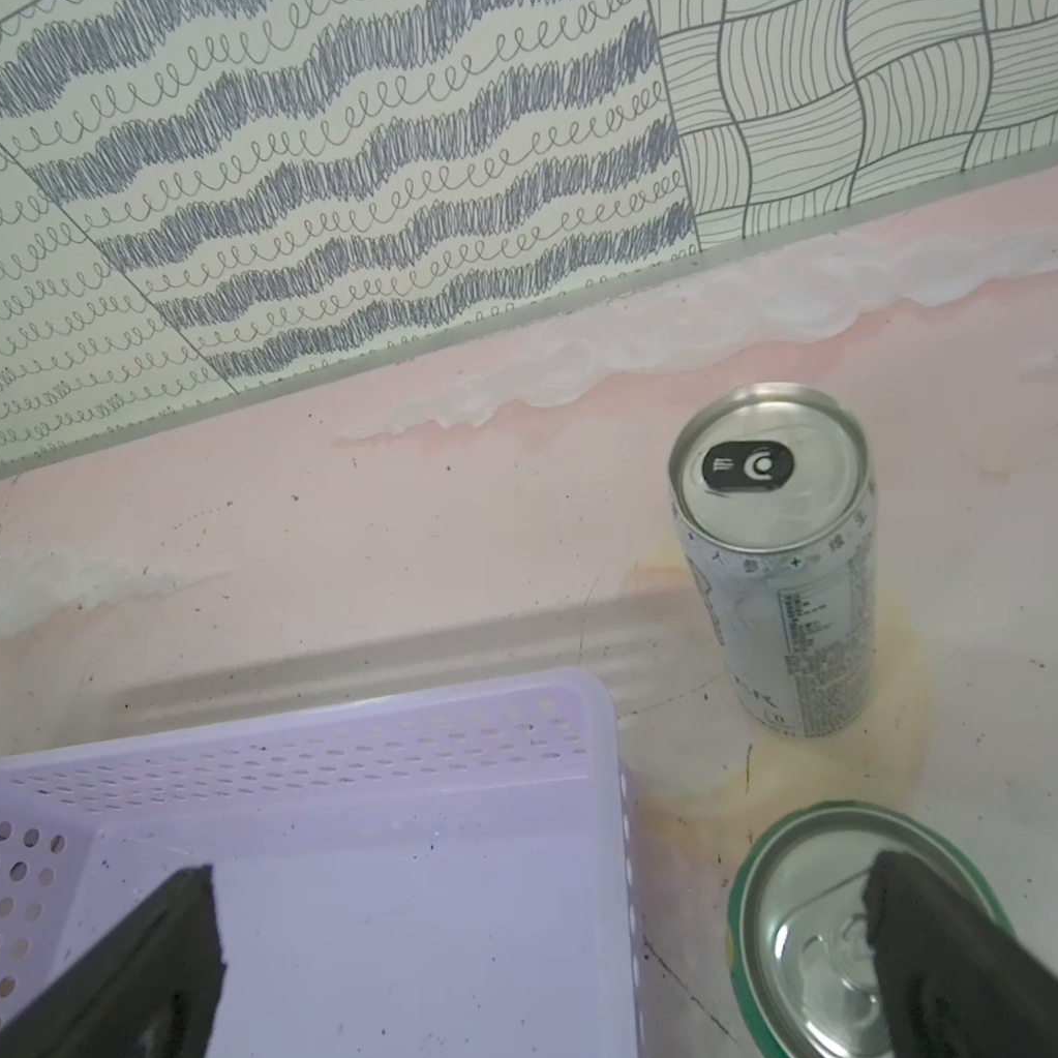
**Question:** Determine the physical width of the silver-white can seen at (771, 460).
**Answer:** About 1.9 inches, judging by the image.

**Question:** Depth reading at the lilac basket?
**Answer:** Estimated at 12.9 inches.

